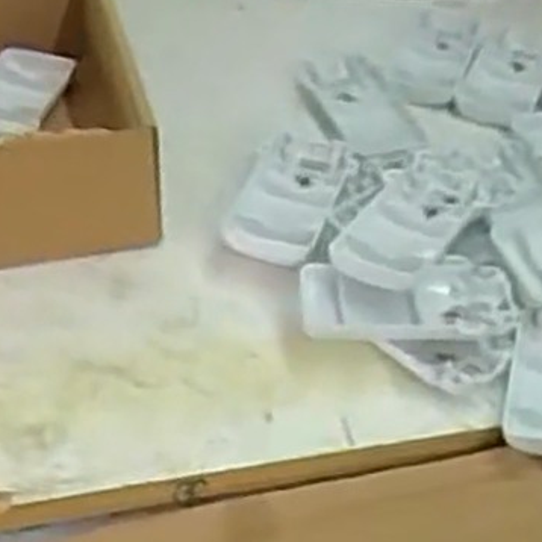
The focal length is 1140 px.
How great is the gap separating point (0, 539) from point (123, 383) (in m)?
0.09

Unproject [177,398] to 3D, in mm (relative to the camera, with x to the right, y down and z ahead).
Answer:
(-41, 56, 503)

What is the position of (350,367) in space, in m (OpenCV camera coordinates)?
(0.036, 0.043, 0.512)

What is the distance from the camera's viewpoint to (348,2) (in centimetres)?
76.2

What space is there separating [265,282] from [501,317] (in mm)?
114

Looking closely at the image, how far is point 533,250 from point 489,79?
0.567ft

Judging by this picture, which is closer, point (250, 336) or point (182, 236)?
point (250, 336)

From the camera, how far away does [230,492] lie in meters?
0.48

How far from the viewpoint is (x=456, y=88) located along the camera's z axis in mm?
669

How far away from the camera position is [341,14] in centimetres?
75.3

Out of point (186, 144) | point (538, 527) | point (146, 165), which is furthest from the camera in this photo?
point (186, 144)

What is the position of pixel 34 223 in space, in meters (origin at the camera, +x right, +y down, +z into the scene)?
(-0.109, -0.022, 0.531)

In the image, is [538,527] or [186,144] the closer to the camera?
[538,527]

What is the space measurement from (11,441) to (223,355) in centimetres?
10.1

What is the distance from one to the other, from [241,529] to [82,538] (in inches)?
2.57

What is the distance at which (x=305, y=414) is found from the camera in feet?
1.62

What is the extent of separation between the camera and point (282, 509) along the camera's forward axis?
1.550ft

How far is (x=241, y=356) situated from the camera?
20.32 inches

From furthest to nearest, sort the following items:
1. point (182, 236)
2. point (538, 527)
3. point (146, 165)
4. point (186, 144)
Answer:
point (186, 144) > point (182, 236) > point (146, 165) > point (538, 527)

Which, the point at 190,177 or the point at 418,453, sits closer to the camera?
the point at 418,453

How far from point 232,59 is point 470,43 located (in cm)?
14.9

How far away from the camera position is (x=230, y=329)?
528 millimetres

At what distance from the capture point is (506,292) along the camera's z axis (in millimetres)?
519
